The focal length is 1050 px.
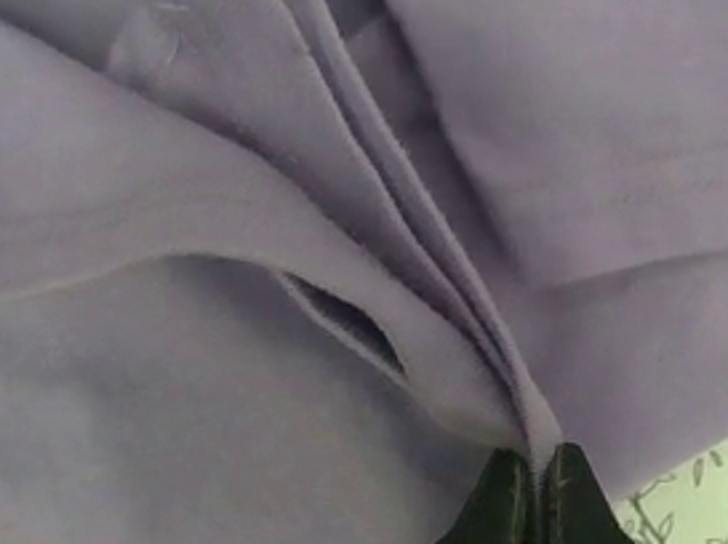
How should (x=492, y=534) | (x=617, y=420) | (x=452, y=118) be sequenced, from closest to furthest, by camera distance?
(x=492, y=534)
(x=452, y=118)
(x=617, y=420)

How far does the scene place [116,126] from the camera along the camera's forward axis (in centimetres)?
16.2

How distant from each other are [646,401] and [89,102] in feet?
0.36

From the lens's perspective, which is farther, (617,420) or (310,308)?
(617,420)

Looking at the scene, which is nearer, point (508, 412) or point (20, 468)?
point (508, 412)

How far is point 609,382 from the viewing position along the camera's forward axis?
194mm

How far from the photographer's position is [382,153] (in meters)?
0.16

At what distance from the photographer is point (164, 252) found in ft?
0.48

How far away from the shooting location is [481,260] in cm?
18.6

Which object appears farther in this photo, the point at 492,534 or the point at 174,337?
the point at 174,337

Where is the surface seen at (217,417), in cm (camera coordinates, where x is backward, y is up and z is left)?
(-18.5, -2.5, 2.4)

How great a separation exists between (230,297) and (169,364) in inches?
0.63

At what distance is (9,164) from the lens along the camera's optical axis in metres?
0.16

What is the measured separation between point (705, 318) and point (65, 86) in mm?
117

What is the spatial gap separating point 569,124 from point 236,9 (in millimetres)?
56

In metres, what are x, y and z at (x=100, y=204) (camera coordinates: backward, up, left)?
(-0.157, 0.009, 0.036)

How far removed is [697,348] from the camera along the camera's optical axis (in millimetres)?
194

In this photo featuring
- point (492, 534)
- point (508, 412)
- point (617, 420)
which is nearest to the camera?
point (492, 534)

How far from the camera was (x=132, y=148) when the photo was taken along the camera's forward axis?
0.526 ft

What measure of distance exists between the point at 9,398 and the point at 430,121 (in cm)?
8.5

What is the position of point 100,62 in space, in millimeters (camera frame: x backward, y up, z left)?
(-180, 33, 41)

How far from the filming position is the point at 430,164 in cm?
18.3
